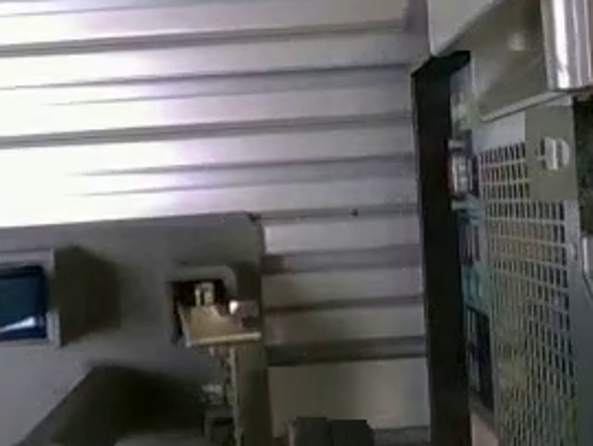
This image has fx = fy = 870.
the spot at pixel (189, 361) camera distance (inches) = 14.7
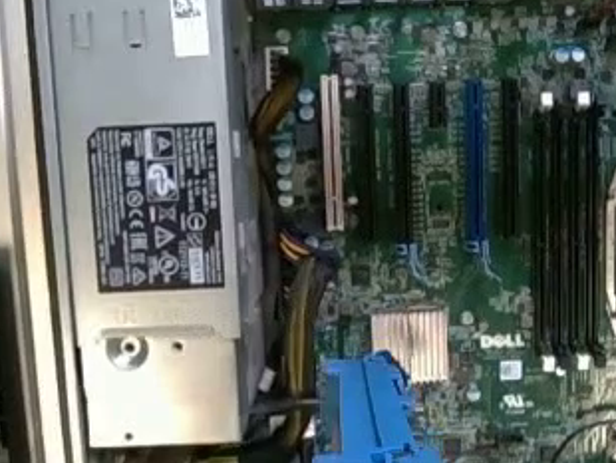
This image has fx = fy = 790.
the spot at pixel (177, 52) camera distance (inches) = 12.2
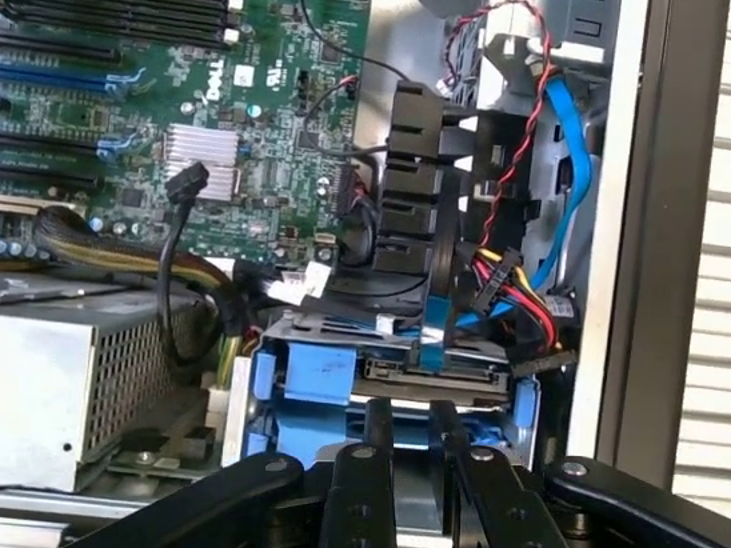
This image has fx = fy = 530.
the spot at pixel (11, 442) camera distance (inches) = 7.6
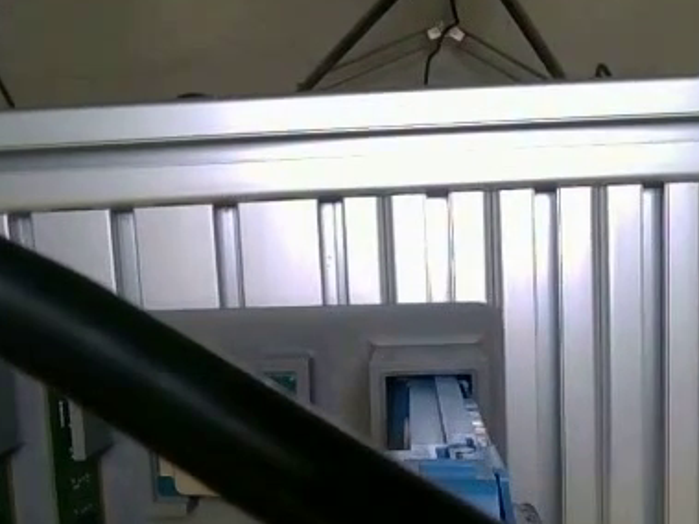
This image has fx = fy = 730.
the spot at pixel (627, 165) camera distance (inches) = 10.5
